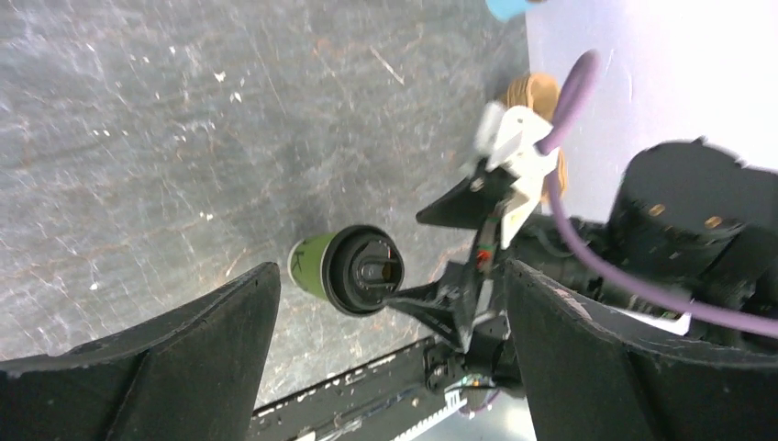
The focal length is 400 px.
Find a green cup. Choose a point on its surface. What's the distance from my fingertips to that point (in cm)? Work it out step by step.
Where the fingertips would meet: pixel (390, 271), depth ≈ 14.9 cm
Green cup: pixel (344, 264), depth ≈ 35.3 cm
Forward = object depth - fingertip depth = 35.3 - 14.9 = 20.4 cm
Right of the fingertips ≈ -4.3 cm
Down from the fingertips ≈ 1.9 cm
Straight-line distance = sqrt(forward^2 + right^2 + down^2) = sqrt(20.4^2 + (-4.3)^2 + 1.9^2) = 20.9 cm
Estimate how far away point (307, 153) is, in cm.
46.8
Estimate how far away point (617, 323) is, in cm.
8.7
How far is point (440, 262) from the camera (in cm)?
61.0
